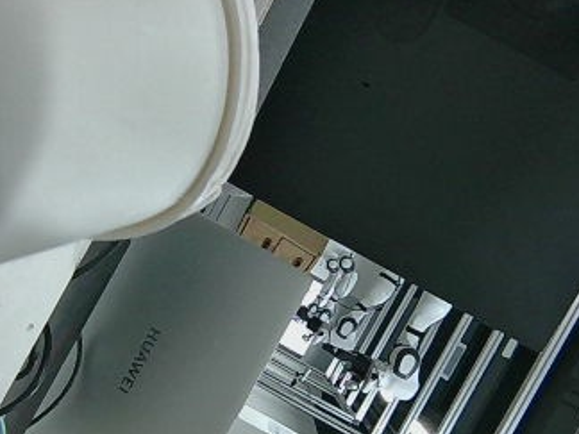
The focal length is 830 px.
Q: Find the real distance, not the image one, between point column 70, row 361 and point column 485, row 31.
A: about 48.9 cm
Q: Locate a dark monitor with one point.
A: column 506, row 97
